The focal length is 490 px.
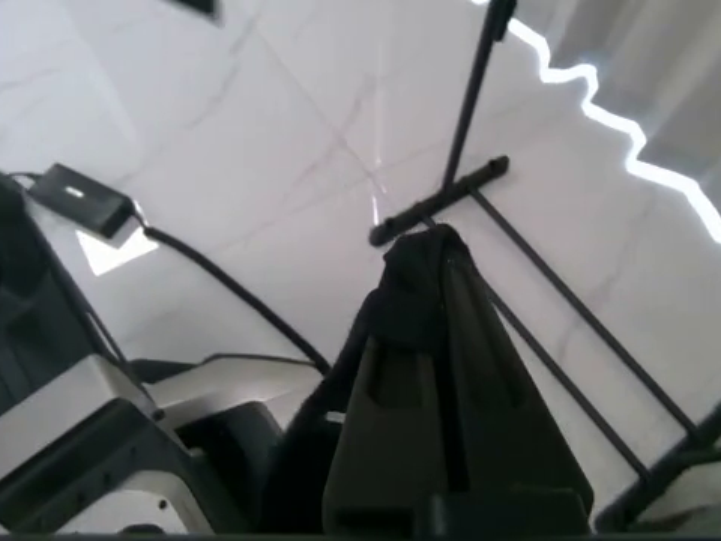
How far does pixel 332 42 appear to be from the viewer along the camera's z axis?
1.376 metres

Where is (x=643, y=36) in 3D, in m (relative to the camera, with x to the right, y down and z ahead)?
(0.644, -0.532, 1.057)

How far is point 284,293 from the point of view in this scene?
3.421ft

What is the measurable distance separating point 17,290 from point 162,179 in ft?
2.369

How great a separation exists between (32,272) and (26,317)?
48mm

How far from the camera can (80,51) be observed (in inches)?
52.14

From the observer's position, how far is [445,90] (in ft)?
4.268

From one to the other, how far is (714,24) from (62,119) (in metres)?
1.476

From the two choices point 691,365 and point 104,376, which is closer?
point 104,376

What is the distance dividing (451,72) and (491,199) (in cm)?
41.3

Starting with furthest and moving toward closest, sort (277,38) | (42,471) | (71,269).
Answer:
1. (277,38)
2. (71,269)
3. (42,471)

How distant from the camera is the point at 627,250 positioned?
1098mm

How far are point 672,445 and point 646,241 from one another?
18.15 inches

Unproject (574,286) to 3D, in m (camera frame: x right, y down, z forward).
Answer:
(0.481, 0.034, 1.063)

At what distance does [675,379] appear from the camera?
97.0 centimetres

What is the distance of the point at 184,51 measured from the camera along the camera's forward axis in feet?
4.433

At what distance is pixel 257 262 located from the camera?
1074mm

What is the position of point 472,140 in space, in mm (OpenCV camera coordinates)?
(289, -336, 1233)

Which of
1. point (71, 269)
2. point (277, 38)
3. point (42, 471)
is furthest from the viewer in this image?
point (277, 38)

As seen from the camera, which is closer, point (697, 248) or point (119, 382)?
point (119, 382)

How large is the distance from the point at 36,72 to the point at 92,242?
22.10 inches

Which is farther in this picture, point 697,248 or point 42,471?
point 697,248

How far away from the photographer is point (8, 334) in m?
0.476
